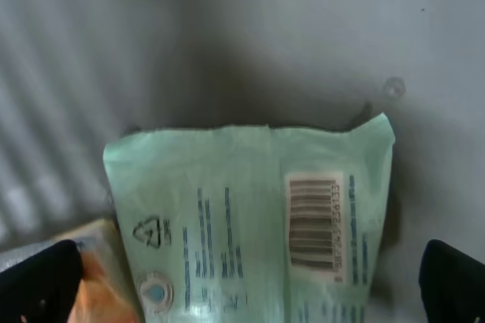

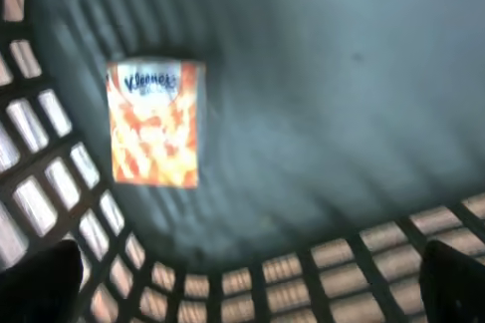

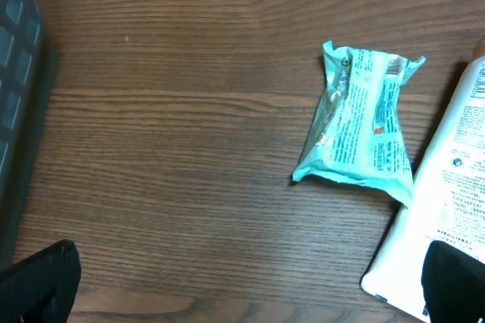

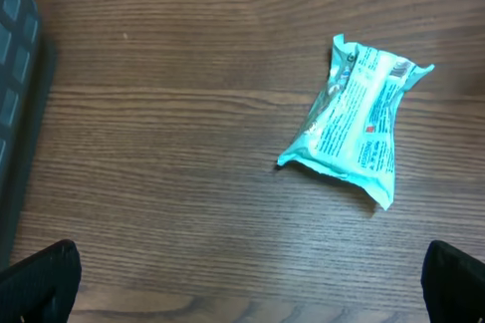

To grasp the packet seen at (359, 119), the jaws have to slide right.
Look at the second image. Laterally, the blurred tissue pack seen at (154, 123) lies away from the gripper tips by 5.3 centimetres to the left.
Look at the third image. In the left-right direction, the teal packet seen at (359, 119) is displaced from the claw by 8.0 centimetres to the right.
